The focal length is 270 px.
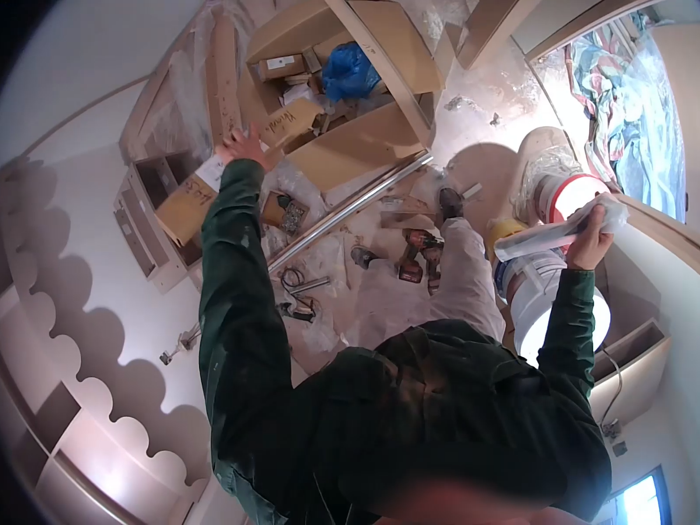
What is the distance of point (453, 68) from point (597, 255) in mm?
967

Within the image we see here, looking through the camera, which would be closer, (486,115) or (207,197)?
(207,197)

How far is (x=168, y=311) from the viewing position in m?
1.151

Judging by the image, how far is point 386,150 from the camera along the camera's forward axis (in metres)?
0.948

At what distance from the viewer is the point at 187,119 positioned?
114.3 centimetres

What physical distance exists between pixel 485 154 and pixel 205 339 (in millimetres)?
1168

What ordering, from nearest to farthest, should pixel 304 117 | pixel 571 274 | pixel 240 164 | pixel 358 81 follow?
pixel 571 274 < pixel 240 164 < pixel 304 117 < pixel 358 81

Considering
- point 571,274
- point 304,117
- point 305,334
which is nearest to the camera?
point 571,274

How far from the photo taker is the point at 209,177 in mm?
442

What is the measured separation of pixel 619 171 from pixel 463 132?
761mm

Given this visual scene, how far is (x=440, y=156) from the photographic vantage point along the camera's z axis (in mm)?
1030

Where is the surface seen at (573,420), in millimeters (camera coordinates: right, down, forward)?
(233, 173, 175)

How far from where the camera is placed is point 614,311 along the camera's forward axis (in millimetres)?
975

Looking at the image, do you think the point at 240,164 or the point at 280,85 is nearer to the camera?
the point at 240,164

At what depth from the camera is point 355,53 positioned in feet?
2.653

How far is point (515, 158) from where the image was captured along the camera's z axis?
0.938 m

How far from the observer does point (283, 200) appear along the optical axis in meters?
1.301

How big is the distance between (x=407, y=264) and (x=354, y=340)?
2.326 ft

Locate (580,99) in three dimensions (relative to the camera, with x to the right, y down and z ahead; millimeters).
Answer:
(947, -710, 661)

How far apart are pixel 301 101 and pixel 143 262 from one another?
41.03 inches

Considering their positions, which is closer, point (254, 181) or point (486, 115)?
point (254, 181)

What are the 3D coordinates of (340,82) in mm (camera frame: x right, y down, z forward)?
(-51, -670, 846)

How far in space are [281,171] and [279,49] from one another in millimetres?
590
